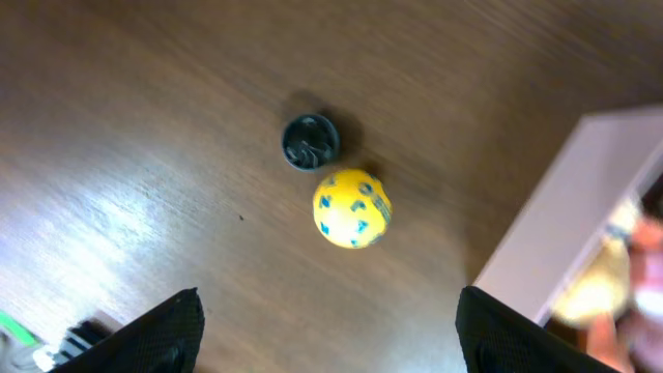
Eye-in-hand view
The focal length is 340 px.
Would the yellow ball located at 350,201 remain out ahead of the end effector after it moves 40 cm forward? Answer: nope
By how much, and which way, is the yellow ball located at 350,201 off to the side of the gripper? Answer: About 1.4 cm right.
